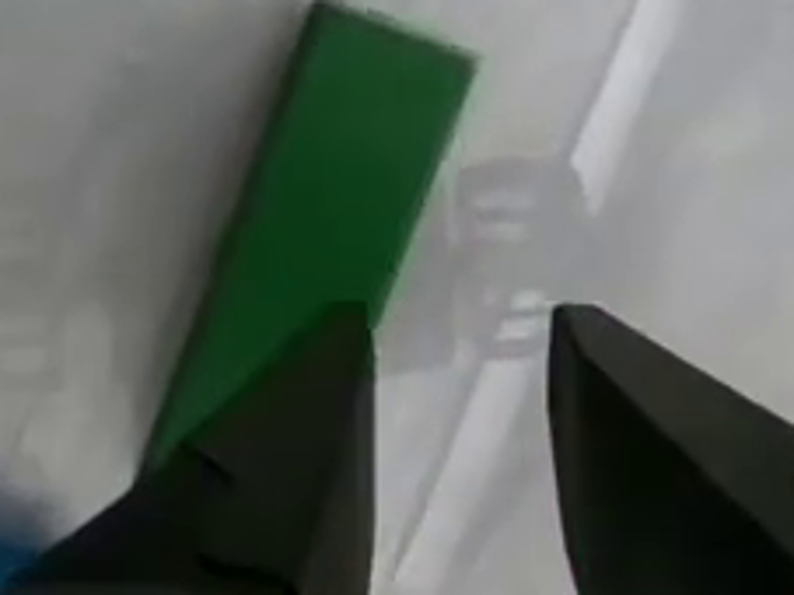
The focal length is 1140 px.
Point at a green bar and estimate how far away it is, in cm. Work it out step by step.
Pixel: (323, 229)
Edges: (224, 227), (391, 291)
Apparent span = √((391 - 224)² + (291 - 227)²) = 179 px
Real span ≈ 2.5 cm
Depth = focal length × real span / apparent span = 1140 × 2.5 / 179 = 15.9 cm
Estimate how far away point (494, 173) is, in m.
0.172
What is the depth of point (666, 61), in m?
0.174
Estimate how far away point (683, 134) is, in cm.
17.5
